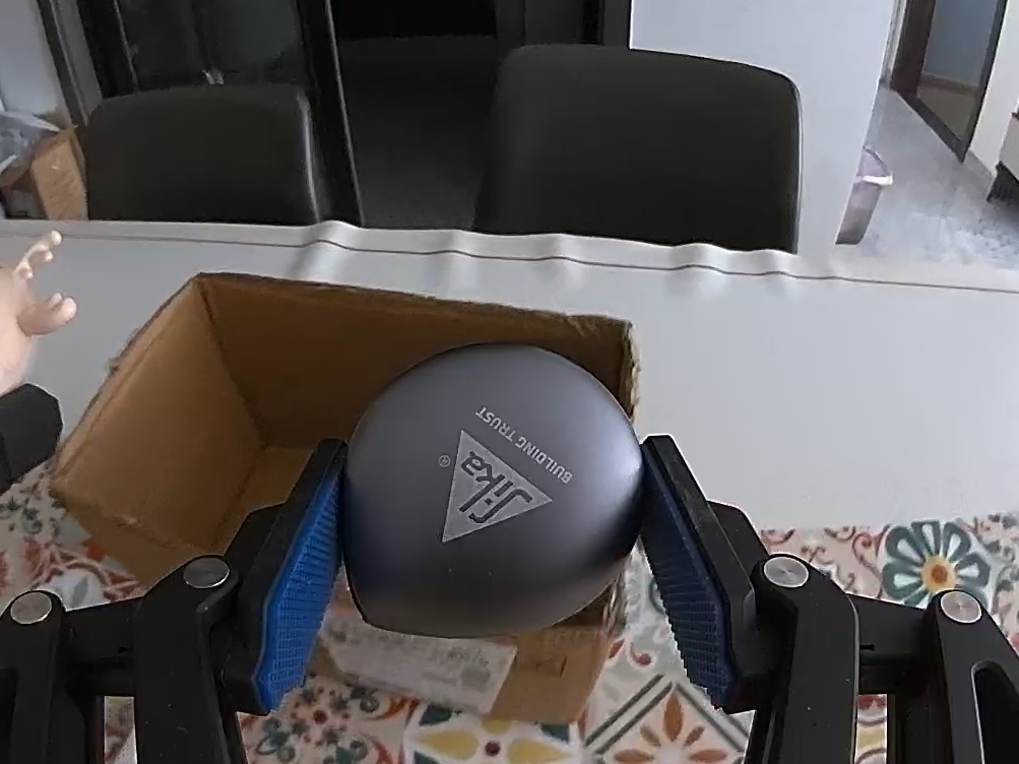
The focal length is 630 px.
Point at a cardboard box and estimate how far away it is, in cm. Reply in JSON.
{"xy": [205, 423], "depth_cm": 33.4}
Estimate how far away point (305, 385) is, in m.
0.34
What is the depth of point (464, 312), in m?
0.28
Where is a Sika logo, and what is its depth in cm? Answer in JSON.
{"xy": [487, 491], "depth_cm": 9.8}
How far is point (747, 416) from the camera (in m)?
0.42
